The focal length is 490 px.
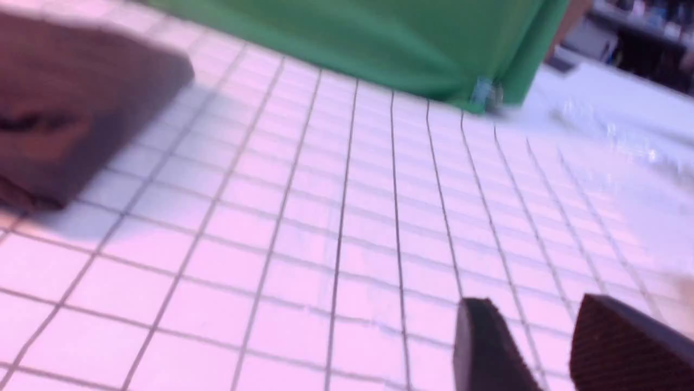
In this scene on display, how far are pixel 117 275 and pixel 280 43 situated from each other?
1.365 ft

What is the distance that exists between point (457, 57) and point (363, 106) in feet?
0.486

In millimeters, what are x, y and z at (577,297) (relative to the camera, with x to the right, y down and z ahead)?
(181, 76, 407)

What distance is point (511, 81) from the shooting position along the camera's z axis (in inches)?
25.99

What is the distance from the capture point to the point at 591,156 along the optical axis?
691 millimetres

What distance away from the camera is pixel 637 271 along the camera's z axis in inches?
18.63

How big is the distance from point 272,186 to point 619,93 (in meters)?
0.946

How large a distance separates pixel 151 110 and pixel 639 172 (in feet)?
2.113

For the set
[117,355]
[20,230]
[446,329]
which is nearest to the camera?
[117,355]

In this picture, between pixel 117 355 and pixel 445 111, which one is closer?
pixel 117 355

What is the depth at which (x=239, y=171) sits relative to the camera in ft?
1.300

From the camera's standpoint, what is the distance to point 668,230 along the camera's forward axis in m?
0.574

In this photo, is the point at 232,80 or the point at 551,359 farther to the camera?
the point at 232,80

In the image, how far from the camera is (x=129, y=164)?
0.360 m

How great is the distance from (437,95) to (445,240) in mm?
297

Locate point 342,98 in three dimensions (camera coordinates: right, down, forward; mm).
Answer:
(-17, -125, 577)

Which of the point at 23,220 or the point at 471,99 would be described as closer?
the point at 23,220

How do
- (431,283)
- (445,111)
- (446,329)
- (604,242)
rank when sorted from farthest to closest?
(445,111)
(604,242)
(431,283)
(446,329)

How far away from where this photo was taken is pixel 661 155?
2.638 ft

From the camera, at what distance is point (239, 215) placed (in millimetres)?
354

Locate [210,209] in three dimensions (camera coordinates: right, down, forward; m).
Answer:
(-0.104, 0.003, 0.349)

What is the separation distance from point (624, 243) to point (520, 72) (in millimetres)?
266

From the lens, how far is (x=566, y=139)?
2.335 ft
